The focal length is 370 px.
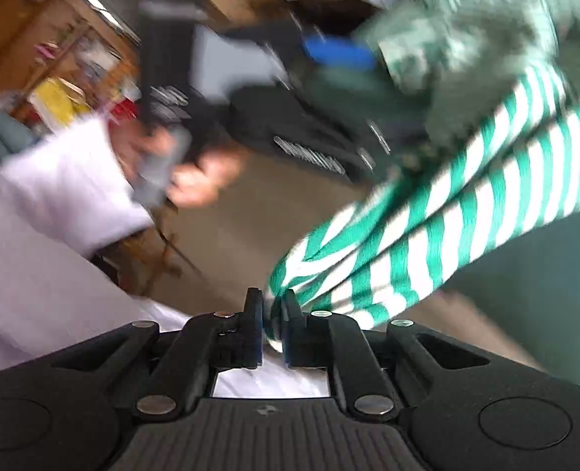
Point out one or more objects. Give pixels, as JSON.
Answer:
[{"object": "white sleeve", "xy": [66, 191]}, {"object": "shirt", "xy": [455, 200]}]

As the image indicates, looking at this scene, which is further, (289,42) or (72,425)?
(289,42)

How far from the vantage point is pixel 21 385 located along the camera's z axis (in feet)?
0.174

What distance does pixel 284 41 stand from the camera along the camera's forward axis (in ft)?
0.648

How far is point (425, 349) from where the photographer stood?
8.2 cm

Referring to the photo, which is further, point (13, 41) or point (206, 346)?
point (13, 41)

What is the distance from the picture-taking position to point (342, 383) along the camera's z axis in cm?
6.6

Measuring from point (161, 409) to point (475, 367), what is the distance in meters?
0.061

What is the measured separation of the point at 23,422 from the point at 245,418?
0.038m

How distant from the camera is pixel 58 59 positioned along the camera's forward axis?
177.4 centimetres

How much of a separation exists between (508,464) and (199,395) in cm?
5.5

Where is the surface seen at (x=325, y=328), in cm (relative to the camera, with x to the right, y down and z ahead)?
(0.9, 2.4, 9.4)

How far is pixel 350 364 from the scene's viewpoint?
0.073 m

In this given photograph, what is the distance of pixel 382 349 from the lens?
0.085 meters

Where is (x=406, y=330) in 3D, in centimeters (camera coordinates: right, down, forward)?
(2.8, 2.3, 8.6)

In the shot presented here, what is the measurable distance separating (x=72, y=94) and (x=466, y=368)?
1747 mm

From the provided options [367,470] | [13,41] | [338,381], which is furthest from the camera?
[13,41]

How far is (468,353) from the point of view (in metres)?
0.075
